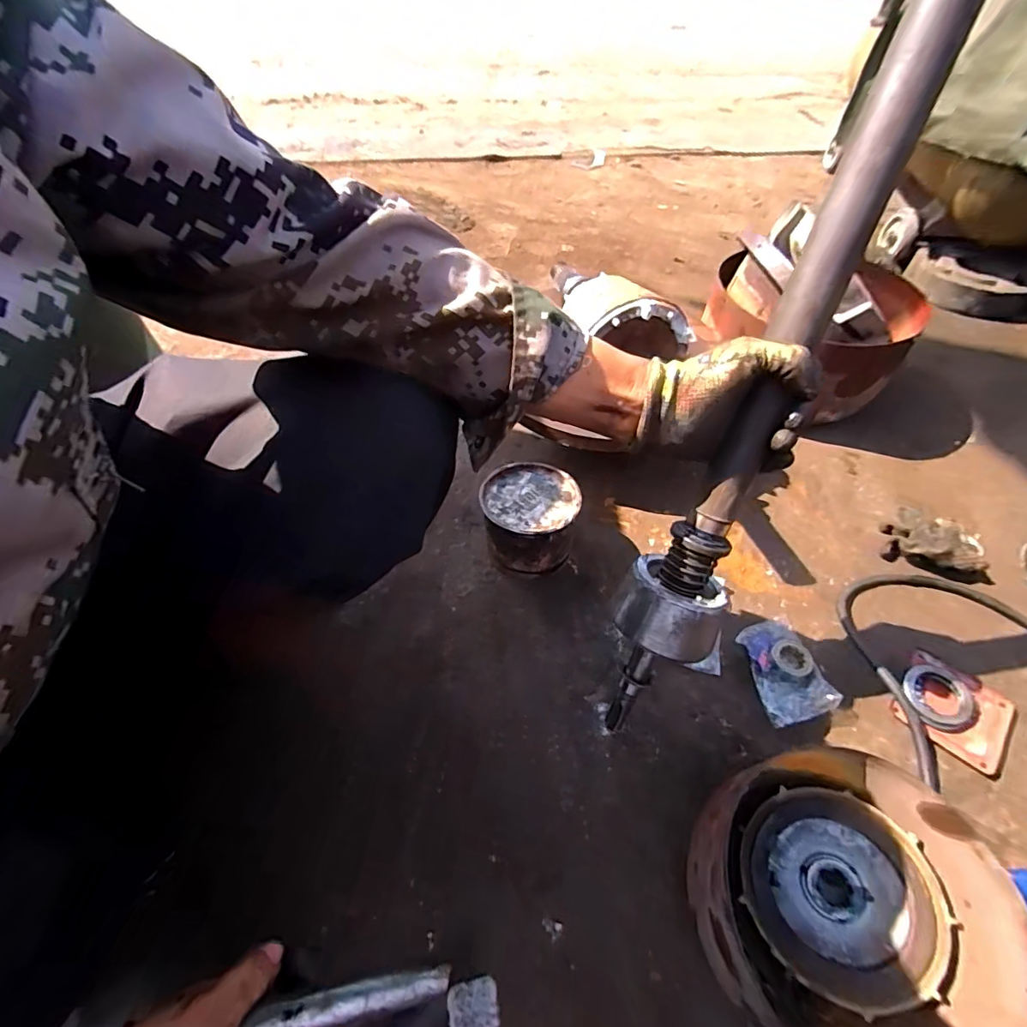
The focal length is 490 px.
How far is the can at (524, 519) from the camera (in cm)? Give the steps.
Endpoints: (530, 462), (530, 575)
Physical span: about 14.9 cm
Apparent span = 575 - 462 = 113 px
Distance = focal length * physical span / apparent span = 490 * 14.9 / 113 = 64.6 cm
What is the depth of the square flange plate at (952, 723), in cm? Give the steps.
Endpoints: (902, 679), (1008, 745)
Physical span: about 13.8 cm
Apparent span = sqrt((1008 - 902)^2 + (745 - 679)^2) = 125 px
Distance = focal length * physical span / apparent span = 490 * 13.8 / 125 = 54.1 cm
